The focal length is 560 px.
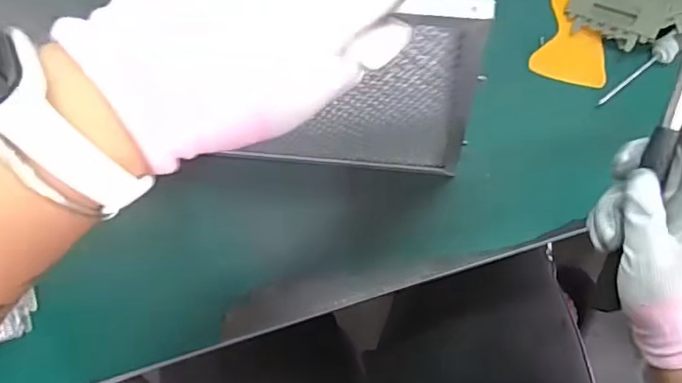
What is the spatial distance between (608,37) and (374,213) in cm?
27.4

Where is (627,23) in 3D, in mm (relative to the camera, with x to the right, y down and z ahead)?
(261, -153, 487)

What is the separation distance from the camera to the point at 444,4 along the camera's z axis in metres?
0.256

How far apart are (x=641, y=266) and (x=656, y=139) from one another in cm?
8.2

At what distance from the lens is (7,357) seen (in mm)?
502

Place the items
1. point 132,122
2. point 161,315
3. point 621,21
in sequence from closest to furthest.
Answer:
point 132,122 < point 621,21 < point 161,315

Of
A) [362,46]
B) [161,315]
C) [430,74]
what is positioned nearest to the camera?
[362,46]

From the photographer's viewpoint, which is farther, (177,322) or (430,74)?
(177,322)

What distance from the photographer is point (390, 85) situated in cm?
34.3

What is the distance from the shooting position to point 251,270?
0.564m

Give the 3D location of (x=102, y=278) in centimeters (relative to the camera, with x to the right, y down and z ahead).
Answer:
(-20.5, 7.9, 53.5)

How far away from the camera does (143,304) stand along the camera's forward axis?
21.67 inches

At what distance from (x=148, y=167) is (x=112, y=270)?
33.2cm

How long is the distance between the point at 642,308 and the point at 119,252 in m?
0.436

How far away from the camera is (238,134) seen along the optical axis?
0.253 m

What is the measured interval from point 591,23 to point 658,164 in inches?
8.43

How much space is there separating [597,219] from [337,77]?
0.696ft

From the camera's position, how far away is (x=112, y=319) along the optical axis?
0.541 metres

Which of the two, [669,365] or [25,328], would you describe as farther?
[25,328]

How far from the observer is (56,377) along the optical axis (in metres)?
0.522

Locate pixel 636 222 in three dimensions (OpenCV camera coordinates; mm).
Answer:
(185, 19, 328)

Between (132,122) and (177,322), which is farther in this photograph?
(177,322)

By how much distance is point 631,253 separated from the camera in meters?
0.333
